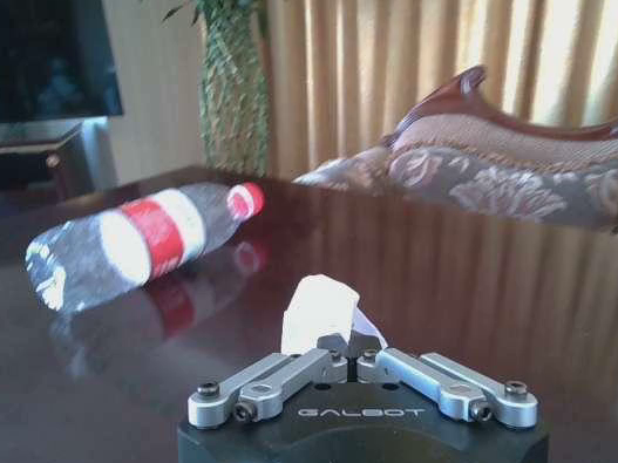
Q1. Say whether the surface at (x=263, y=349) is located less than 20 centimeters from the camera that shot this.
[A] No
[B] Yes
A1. A

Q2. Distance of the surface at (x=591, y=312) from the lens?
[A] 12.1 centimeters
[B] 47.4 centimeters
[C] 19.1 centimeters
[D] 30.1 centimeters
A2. D

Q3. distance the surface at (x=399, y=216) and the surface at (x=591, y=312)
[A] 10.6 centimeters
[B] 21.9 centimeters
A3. B

